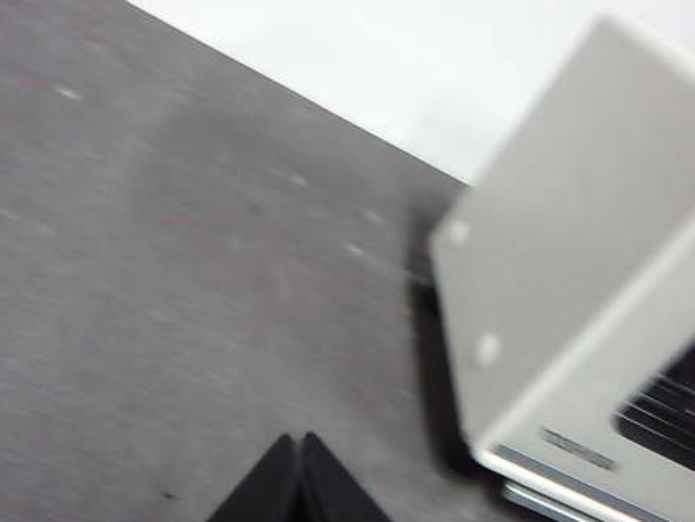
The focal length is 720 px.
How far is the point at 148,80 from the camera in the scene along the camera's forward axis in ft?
1.817

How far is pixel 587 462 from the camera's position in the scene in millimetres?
332

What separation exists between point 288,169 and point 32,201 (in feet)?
0.767

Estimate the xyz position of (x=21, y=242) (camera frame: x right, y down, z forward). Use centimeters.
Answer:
(-15.0, -0.9, 32.5)

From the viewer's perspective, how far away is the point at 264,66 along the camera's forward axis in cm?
69.5

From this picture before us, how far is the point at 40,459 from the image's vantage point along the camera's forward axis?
0.242 m

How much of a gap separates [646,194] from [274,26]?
0.465 meters

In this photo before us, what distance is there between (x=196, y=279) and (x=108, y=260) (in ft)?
0.155

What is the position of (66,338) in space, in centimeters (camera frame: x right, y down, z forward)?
(-11.7, 3.2, 29.2)

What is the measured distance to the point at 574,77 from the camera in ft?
1.320

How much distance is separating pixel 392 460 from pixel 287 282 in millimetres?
128

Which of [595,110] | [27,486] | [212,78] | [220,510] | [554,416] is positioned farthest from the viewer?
[212,78]

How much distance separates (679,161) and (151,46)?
46.4 centimetres

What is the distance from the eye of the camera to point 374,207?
1.916ft

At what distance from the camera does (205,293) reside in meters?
0.370

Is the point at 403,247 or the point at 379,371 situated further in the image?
the point at 403,247

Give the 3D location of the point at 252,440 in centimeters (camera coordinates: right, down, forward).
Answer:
(-4.1, 7.6, 30.4)

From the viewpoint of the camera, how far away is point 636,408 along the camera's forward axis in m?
0.324

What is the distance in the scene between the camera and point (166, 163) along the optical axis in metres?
0.460

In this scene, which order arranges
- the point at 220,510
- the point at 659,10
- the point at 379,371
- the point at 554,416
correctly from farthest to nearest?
the point at 659,10, the point at 379,371, the point at 554,416, the point at 220,510

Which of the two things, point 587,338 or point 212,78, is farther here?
point 212,78

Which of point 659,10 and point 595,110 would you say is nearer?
point 595,110

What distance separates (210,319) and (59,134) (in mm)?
160
